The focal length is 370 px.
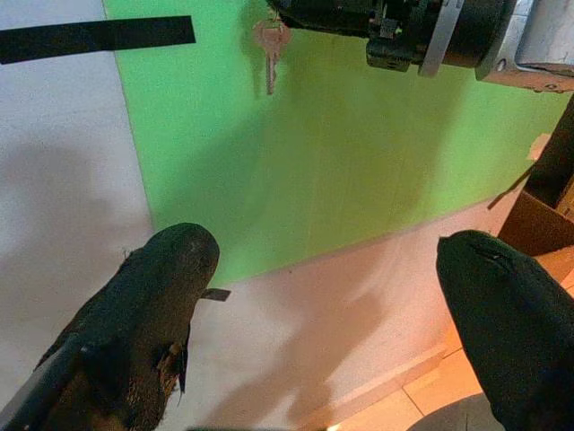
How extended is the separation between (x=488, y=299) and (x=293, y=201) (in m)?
0.305

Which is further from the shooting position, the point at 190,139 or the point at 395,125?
the point at 395,125

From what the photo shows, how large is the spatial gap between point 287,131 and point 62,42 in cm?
17.7

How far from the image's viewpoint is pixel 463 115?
1.401 ft

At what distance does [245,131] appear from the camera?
30.6 centimetres

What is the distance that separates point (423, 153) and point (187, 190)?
283 mm

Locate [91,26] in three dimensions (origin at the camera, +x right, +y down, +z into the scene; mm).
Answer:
(-122, -120, 220)

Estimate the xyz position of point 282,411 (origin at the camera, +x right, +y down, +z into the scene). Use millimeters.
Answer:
(-14, 364, 692)

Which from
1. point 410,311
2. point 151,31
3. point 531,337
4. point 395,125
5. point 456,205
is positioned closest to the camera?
point 531,337

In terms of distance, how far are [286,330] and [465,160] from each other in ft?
1.117

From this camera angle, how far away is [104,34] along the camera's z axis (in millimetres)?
225

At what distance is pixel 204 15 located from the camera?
0.244 m

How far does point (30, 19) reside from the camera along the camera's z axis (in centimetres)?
20.5

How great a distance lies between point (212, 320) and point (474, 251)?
1.250 ft

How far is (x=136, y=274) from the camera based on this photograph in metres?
0.072

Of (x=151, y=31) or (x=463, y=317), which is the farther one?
(x=151, y=31)

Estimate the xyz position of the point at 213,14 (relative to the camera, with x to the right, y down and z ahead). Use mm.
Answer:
(-53, -141, 245)

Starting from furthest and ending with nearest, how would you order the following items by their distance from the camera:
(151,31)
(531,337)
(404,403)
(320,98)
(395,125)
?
(404,403)
(395,125)
(320,98)
(151,31)
(531,337)

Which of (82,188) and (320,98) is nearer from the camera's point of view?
(82,188)

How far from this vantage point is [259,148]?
323mm

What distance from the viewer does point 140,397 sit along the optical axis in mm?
64

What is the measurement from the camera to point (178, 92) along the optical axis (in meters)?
0.264

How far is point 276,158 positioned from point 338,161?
0.074 metres
